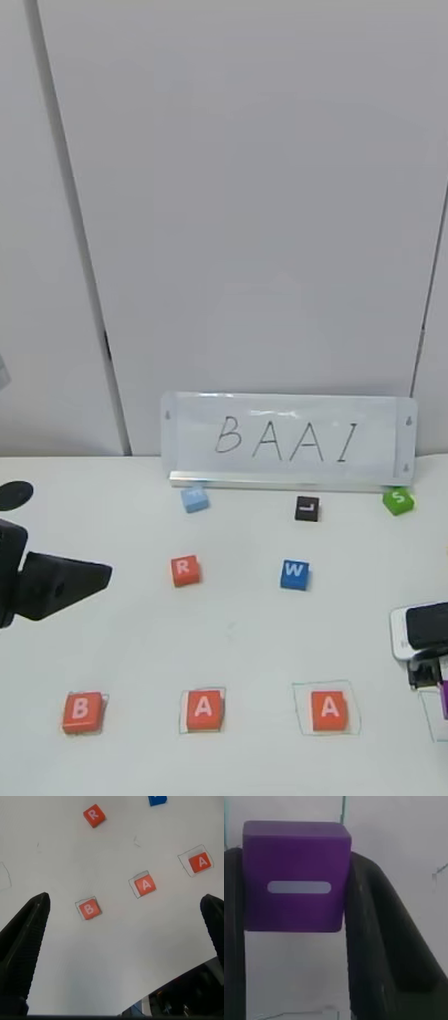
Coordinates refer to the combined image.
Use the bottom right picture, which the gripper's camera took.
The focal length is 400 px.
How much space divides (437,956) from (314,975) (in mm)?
57

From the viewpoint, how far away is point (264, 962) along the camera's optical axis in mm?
174

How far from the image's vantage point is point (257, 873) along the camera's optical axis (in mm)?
108

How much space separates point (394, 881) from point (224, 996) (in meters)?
0.109

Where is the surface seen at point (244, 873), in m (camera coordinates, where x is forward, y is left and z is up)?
(0.108, 0.025, 0.010)

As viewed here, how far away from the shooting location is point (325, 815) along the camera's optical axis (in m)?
0.148

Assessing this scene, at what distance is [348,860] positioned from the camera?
11.2cm

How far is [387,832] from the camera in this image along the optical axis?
0.158 meters

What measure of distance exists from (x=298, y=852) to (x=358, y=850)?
5.6cm

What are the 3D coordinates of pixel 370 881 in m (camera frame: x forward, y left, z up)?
(0.110, -0.009, 0.007)

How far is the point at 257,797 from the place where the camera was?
139 mm

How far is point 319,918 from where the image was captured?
0.118 meters

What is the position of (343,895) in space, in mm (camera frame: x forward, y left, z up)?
(116, -2, 4)

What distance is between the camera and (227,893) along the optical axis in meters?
0.099

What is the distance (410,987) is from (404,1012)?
0.43 inches

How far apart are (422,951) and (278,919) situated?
0.144ft

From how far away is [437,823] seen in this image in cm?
16.2

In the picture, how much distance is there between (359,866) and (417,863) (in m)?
0.062
